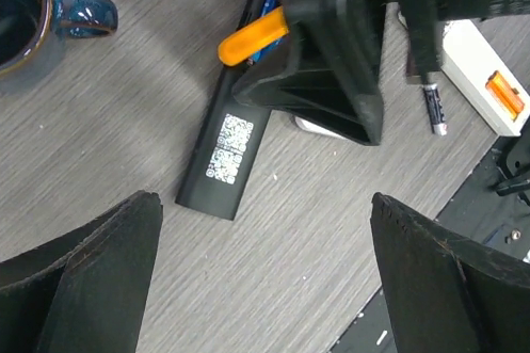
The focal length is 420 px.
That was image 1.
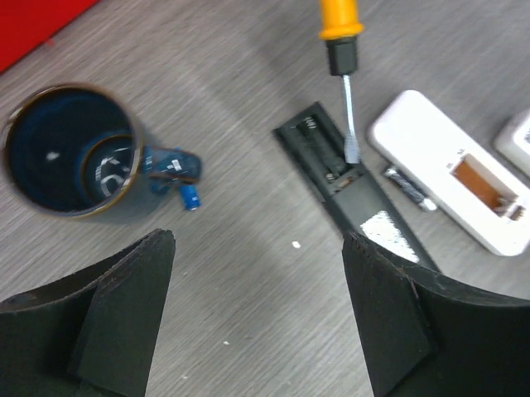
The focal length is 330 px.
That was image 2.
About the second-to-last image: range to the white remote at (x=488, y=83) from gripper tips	10.5 inches
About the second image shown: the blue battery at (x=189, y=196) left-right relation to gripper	left
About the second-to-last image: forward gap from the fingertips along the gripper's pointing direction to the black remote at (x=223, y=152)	3.2 inches
